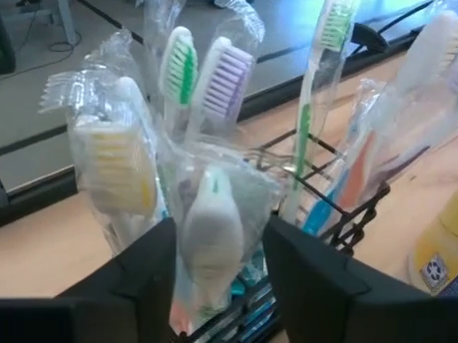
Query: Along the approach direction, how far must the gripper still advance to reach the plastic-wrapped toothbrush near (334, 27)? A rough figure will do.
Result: 11 centimetres
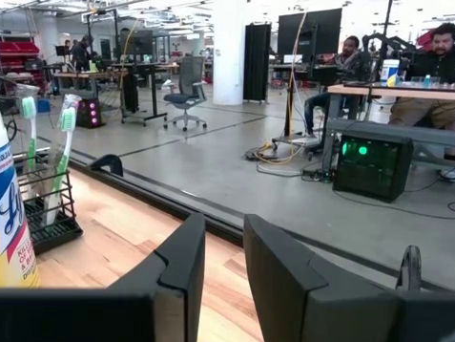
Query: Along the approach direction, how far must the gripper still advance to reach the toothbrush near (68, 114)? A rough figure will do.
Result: 29 centimetres
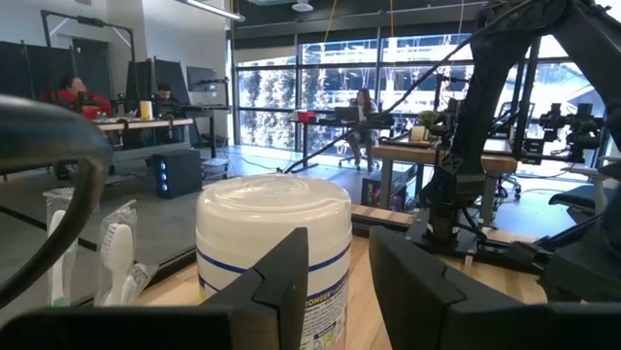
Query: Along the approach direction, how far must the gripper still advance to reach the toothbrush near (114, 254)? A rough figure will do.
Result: 7 centimetres
